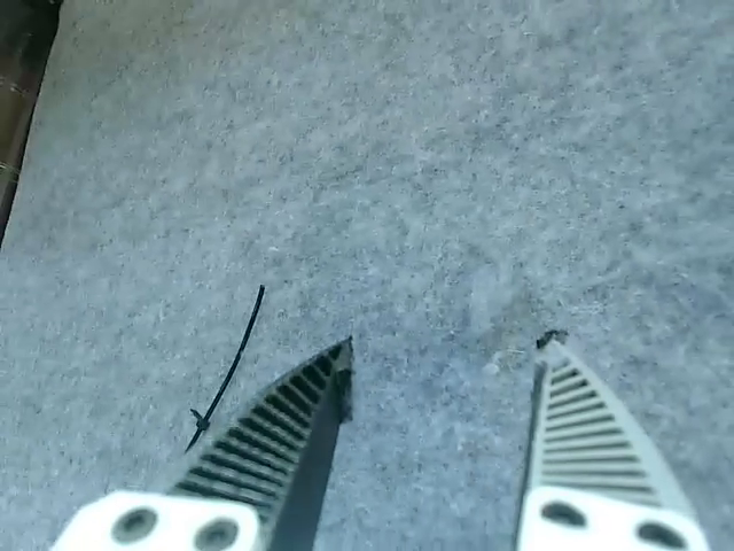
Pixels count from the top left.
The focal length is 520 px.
- Along the optical axis, what's the offset from the surface at x=273, y=452 to the surface at x=649, y=160 in cm?
- 8.6 cm.
- Along the optical axis, what's the offset from the surface at x=607, y=460 to the surface at x=404, y=393 in cm?
- 12.0 cm.
- Along the optical axis, what's the offset from the surface at x=657, y=237 to the surface at x=78, y=172 in cm?
- 20.2 cm.
- Depth of the surface at x=379, y=18 from the viewer in cm?
- 25.8 cm.
- I want to know how far the surface at x=657, y=237 is from the surface at x=273, y=452. Answer in cm.
- 14.4 cm.
- How far off is the surface at x=78, y=172 from the surface at x=607, y=460 in cm?
- 39.2 cm.
- What is the direct line distance between the surface at x=404, y=393 and the surface at x=379, y=18 in cm?
- 18.2 cm.
